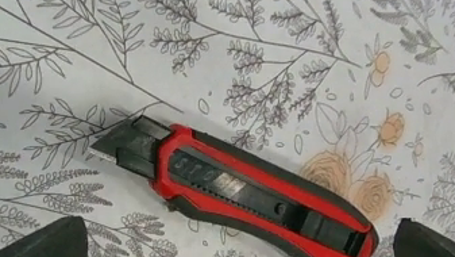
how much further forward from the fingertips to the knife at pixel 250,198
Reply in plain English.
In the pointing direction, the distance still to close between the jaws and the knife at pixel 250,198 is 2.0 inches.

